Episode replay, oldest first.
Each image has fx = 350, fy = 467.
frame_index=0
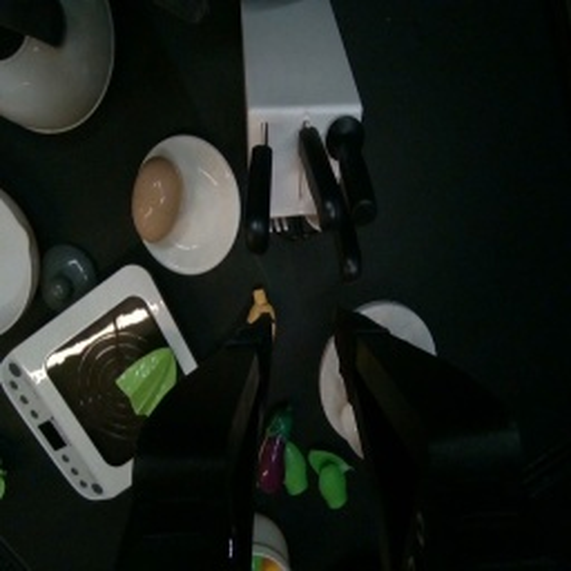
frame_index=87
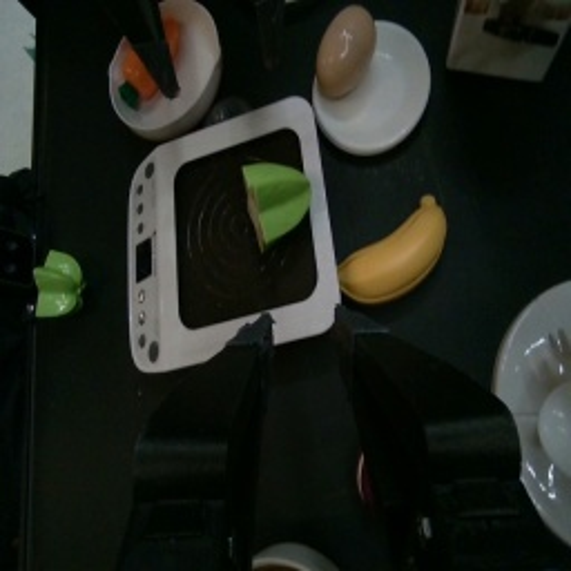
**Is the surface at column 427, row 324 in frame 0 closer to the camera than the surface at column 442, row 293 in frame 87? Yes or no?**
no

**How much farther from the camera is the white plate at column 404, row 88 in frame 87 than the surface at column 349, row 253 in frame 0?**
8.5 centimetres

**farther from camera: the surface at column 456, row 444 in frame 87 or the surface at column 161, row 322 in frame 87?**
the surface at column 161, row 322 in frame 87

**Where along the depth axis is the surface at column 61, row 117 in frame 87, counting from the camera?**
approx. 39.9 centimetres

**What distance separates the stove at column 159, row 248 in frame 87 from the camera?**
approx. 29.4 centimetres

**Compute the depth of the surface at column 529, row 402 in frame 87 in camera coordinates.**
approx. 23.2 centimetres

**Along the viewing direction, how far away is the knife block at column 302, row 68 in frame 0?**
approx. 23.2 centimetres

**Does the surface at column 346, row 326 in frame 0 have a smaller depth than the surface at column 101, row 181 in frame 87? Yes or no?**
yes

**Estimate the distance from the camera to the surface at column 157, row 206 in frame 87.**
approx. 30.5 centimetres

